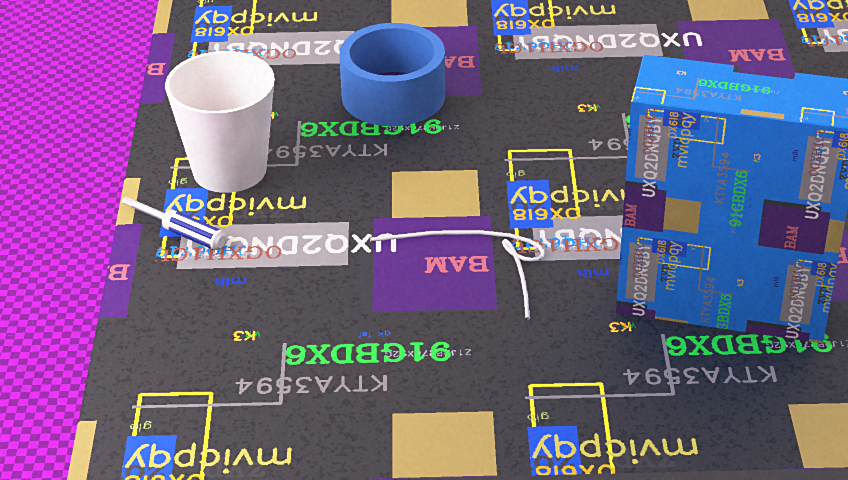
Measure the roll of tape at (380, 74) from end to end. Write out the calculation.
Real size: about 9.2 cm
Endpoints: (340, 74), (444, 74)
Apparent size = 444 - 340 = 104 px
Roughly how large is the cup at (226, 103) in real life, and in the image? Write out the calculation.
Real size: about 11.7 cm
Endpoints: (210, 53), (252, 185)
Apparent size = sqrt((252 - 210)^2 + (185 - 53)^2) = 139 px
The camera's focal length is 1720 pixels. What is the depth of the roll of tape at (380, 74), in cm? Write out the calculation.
Distance = focal length * real size / apparent size = 1720 * 9.2 / 104 = 152.2 cm
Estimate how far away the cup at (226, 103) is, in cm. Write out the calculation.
Distance = focal length * real size / apparent size = 1720 * 11.7 / 139 = 144.8 cm
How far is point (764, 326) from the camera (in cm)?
130.9
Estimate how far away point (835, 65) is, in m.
1.592
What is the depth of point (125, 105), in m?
2.749
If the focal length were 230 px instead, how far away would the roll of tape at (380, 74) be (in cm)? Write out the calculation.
Distance = focal length * real size / apparent size = 230 * 9.2 / 104 = 20.3 cm
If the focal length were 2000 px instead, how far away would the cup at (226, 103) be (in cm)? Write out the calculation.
Distance = focal length * real size / apparent size = 2000 * 11.7 / 139 = 168.3 cm
